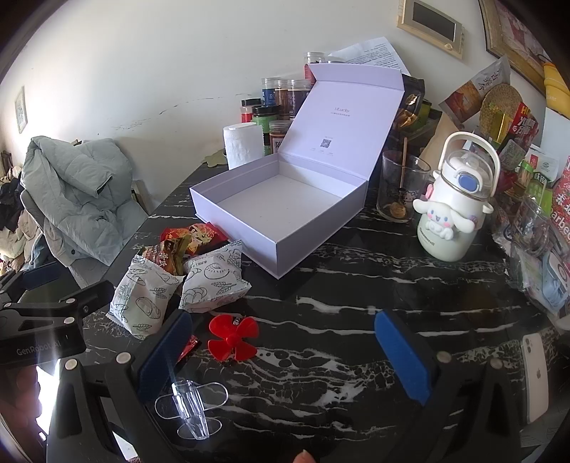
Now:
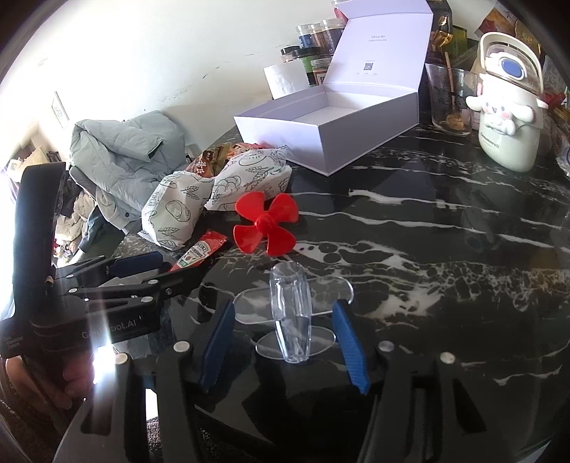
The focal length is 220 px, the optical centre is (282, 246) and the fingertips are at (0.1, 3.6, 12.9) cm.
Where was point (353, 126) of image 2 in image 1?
[305, 234]
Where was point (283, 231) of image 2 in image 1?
[247, 345]
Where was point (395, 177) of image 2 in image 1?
[336, 282]
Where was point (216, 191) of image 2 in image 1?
[184, 299]
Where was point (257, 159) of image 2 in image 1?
[221, 274]
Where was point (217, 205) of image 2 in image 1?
[186, 308]
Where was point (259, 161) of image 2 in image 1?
[223, 277]
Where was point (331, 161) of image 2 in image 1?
[282, 266]
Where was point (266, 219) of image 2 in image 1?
[235, 338]
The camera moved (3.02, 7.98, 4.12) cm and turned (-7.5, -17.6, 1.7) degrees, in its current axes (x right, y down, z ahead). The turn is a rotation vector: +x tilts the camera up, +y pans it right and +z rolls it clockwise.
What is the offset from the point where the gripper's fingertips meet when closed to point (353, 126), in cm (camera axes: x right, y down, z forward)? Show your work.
Same point in image 1: (305, 234)
Lens distortion: too large to triangulate
Depth by eye ≈ 20.5 cm
Right of the camera ≈ 7.8 cm
Down from the camera ≈ -13.1 cm
From the fingertips = (right, down, depth) - fingertips = (7.8, -13.1, 20.5) - (0.1, 3.6, 12.9) = (7.7, -16.7, 7.6) cm
Would the fingertips close on that exact spot? no
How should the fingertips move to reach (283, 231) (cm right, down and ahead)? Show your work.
Same point in image 1: (247, 345)
Lens distortion: too large to triangulate
Depth by eye ≈ 16.3 cm
Right of the camera = (x - centre x) · depth / focal length = (283 - 282) · 16.3 / 220 = 0.1 cm
Down from the camera = (y - centre y) · depth / focal length = (231 - 246) · 16.3 / 220 = -1.1 cm
From the fingertips = (right, down, depth) - fingertips = (0.1, -1.1, 16.3) - (0.1, 3.6, 12.9) = (0.0, -4.7, 3.4) cm
Would the fingertips close on that exact spot? no
